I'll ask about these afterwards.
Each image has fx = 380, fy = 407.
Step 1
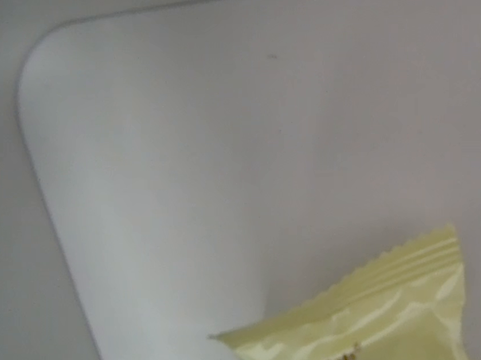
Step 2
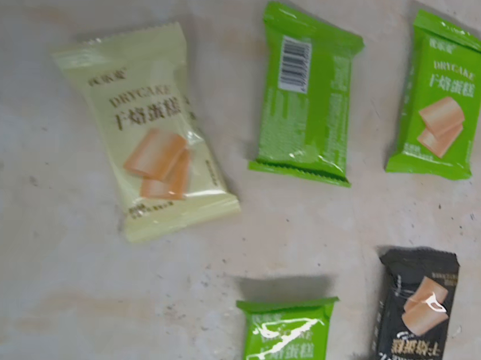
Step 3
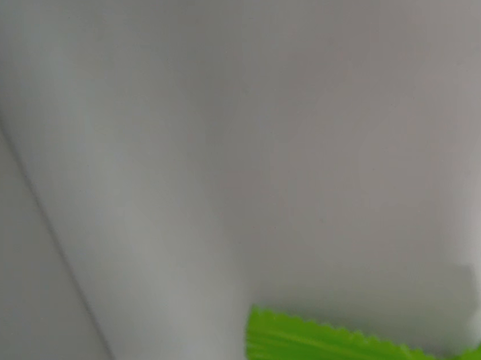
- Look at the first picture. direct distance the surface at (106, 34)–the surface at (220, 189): 3.8 centimetres
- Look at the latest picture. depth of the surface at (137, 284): 8.5 centimetres
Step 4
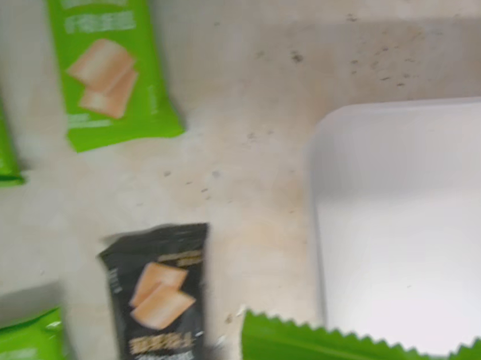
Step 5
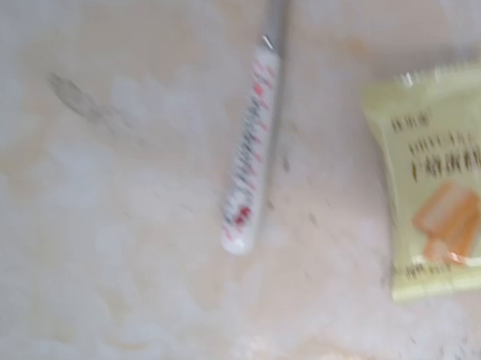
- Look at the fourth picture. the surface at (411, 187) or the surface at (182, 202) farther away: the surface at (182, 202)
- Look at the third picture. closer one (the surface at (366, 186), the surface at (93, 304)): the surface at (366, 186)
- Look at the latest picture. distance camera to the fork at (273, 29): 16.8 centimetres
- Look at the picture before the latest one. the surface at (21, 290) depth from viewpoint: 24.4 centimetres
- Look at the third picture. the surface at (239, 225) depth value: 7.3 centimetres
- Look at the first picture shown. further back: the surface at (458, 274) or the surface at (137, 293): the surface at (137, 293)
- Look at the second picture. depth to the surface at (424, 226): 21.9 centimetres
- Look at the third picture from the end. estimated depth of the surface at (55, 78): 7.4 centimetres
